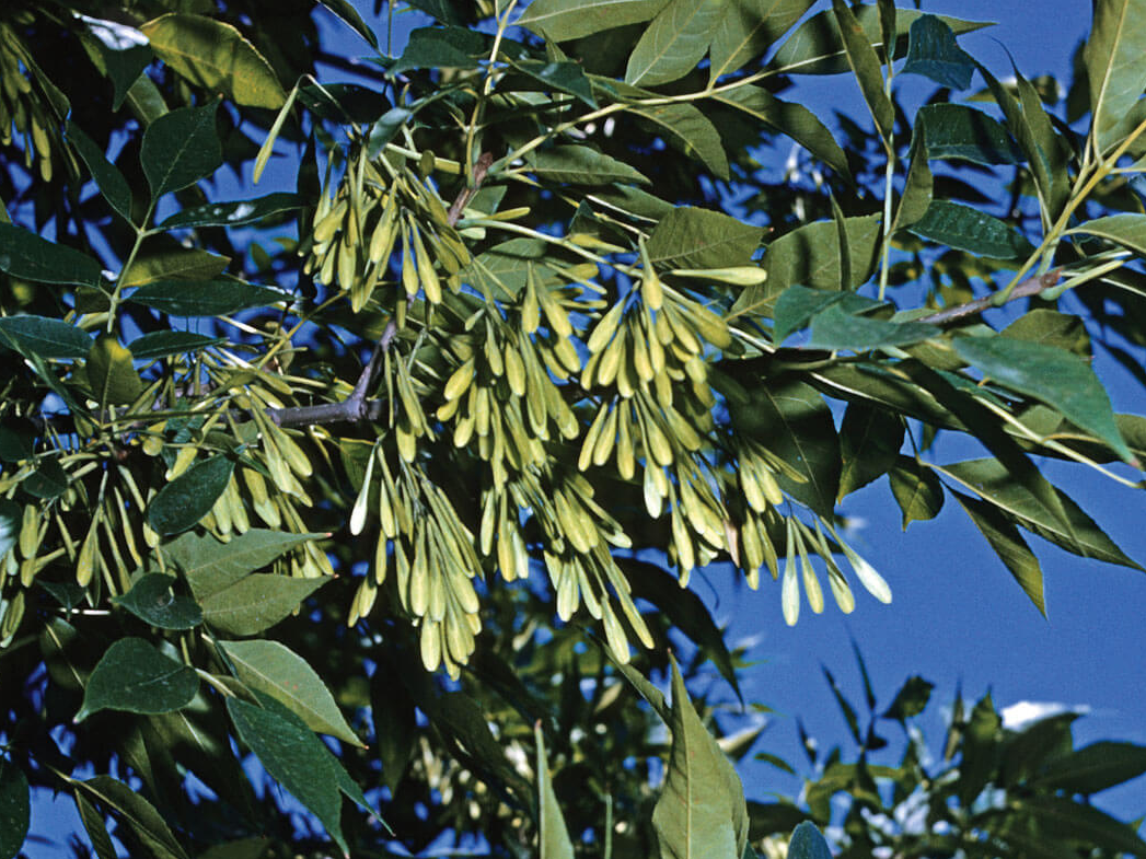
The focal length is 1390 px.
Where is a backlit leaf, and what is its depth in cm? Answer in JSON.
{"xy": [290, 684], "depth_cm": 49.3}
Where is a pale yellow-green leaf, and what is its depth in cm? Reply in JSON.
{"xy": [215, 59], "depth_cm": 59.3}
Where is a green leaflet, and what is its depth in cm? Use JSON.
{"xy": [699, 832], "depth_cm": 41.0}
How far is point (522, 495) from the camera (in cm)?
55.2
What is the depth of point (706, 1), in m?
0.521
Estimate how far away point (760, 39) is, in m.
0.543
